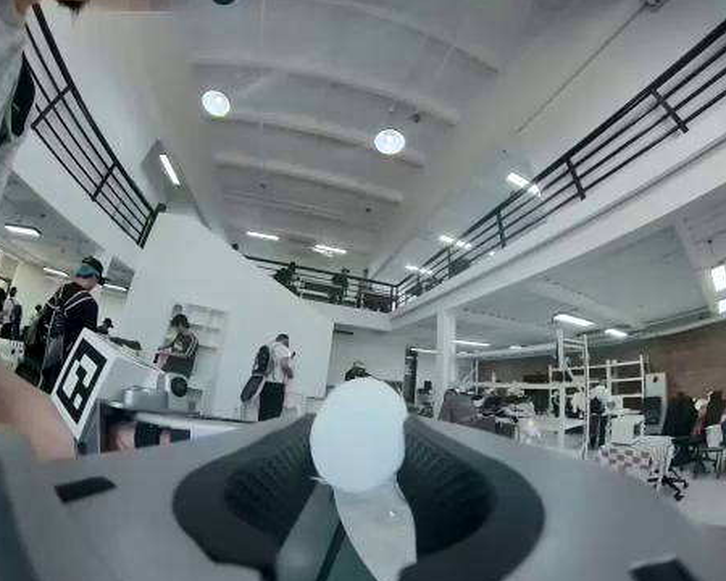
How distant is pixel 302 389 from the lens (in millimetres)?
3976

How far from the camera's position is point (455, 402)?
8.209 ft

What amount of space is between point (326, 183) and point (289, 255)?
361.6cm

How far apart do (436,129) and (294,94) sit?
3171mm

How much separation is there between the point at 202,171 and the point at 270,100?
268.4 cm

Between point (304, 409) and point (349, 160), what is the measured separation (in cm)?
573.3

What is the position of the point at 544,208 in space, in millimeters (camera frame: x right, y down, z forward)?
(2310, -1057, 2605)

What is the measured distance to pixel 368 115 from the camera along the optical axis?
4655 mm

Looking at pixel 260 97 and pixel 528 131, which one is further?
pixel 260 97

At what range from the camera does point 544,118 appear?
102.34 inches

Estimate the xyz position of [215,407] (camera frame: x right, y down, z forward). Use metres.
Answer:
(-2.478, 1.946, 3.448)

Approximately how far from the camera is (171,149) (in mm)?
4000

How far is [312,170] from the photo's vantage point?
6.186 metres

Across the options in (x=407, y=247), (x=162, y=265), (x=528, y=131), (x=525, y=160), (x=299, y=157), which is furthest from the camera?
(x=407, y=247)

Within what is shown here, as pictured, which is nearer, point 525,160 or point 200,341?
point 200,341

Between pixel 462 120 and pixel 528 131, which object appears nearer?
pixel 528 131

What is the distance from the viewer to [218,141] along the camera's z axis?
5.241 metres

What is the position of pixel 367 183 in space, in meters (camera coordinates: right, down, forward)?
(0.112, -3.008, 6.500)

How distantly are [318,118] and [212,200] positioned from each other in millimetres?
4096

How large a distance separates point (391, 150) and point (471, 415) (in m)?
4.168

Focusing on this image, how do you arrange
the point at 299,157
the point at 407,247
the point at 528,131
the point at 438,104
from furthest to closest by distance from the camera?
the point at 407,247 → the point at 299,157 → the point at 438,104 → the point at 528,131

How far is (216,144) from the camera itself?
5.342 metres

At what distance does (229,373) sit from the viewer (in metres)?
3.659
